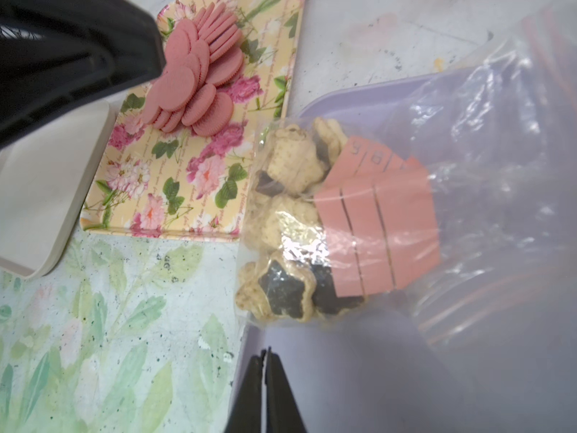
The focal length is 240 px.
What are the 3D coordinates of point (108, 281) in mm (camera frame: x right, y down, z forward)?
(-163, 55, 201)

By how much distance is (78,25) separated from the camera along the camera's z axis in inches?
2.39

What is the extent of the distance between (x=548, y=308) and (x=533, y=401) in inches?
1.36

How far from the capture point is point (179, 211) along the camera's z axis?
198 mm

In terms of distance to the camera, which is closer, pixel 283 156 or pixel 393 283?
pixel 393 283

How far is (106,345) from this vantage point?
178mm

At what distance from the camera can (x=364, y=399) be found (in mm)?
117

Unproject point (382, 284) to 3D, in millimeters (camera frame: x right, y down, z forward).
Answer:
(38, 26, 103)

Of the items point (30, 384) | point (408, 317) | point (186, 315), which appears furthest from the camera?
point (30, 384)

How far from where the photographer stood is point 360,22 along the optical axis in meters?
0.206

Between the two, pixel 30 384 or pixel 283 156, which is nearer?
pixel 283 156

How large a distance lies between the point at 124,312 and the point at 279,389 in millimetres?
176

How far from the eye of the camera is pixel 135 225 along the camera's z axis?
211 mm

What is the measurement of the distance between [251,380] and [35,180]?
436mm

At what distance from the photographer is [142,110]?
10.86 inches

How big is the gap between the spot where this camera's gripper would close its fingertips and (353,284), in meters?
0.047

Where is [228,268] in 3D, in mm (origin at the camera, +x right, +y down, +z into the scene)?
(-43, 35, 167)

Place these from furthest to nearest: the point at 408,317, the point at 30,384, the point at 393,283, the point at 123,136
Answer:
1. the point at 123,136
2. the point at 30,384
3. the point at 408,317
4. the point at 393,283

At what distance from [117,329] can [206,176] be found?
5.40 inches

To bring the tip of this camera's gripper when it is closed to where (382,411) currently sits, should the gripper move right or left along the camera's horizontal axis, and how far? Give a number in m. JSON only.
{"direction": "right", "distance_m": 0.052}

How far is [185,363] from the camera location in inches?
6.00

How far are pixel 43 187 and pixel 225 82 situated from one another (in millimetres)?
291

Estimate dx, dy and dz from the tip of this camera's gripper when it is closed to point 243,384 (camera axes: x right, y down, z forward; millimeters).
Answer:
(-5, -6, -20)

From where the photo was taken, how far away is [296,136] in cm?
13.9

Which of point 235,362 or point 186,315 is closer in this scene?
point 235,362

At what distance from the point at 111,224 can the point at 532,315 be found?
300 millimetres

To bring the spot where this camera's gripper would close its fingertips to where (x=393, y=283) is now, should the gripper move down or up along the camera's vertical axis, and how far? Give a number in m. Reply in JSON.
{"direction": "up", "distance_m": 0.029}
